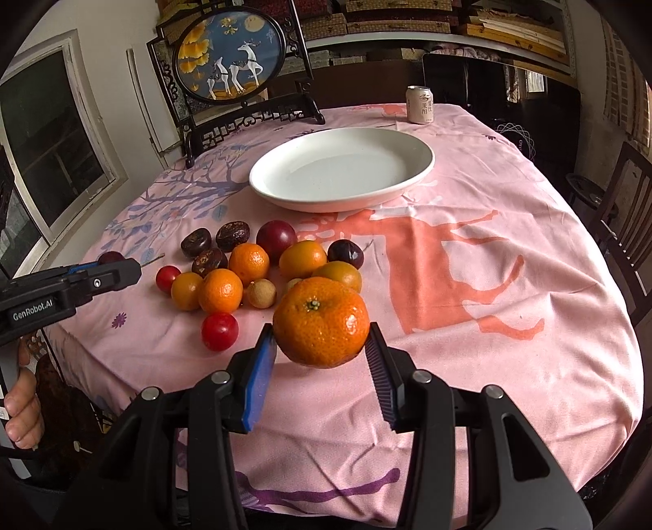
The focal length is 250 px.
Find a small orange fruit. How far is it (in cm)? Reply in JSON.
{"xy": [320, 323], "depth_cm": 9.9}
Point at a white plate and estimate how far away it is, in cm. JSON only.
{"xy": [351, 168], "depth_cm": 34.0}
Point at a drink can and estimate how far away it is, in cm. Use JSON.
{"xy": [417, 96], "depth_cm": 43.5}
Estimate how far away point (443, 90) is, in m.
2.570
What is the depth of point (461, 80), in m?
2.298
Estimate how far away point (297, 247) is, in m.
0.205
